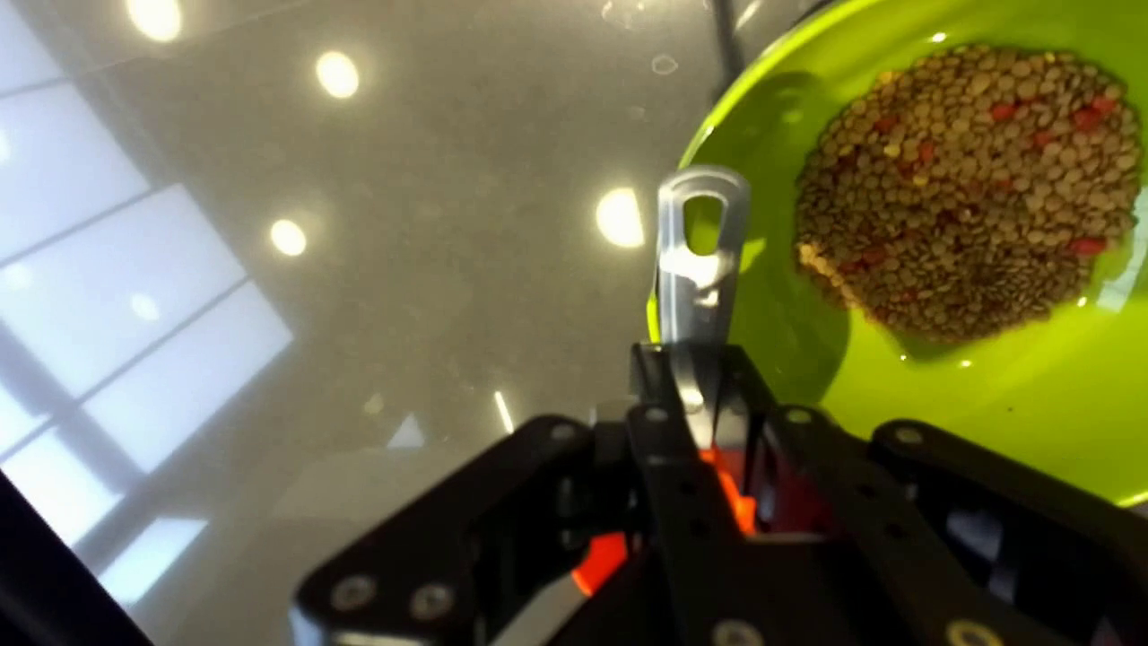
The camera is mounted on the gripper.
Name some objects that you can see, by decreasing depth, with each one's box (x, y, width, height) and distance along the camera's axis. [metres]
- green bowl: [682, 0, 466, 504]; 0.259 m
- brown lentils: [796, 46, 346, 297]; 0.256 m
- red object: [1068, 238, 39, 19]; 0.248 m
- red object: [1073, 108, 30, 25]; 0.224 m

